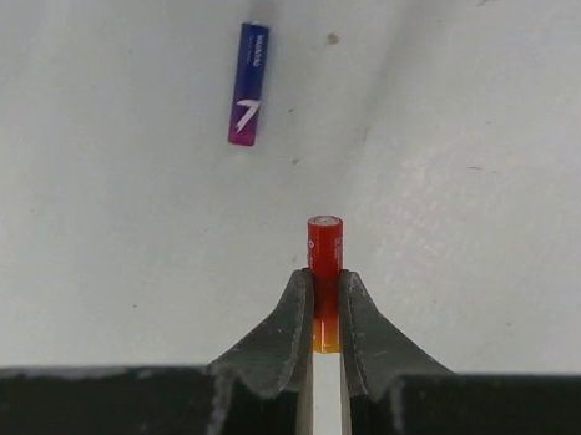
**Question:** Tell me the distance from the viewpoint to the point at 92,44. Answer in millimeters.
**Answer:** 185 mm

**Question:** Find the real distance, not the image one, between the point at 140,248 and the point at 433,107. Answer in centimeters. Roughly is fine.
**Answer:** 13 cm

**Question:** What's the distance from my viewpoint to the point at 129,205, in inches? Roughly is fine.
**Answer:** 8 in

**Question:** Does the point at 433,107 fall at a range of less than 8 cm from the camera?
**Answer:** Nope

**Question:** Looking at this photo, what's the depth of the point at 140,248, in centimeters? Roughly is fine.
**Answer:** 20 cm

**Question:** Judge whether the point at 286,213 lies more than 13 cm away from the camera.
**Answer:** Yep

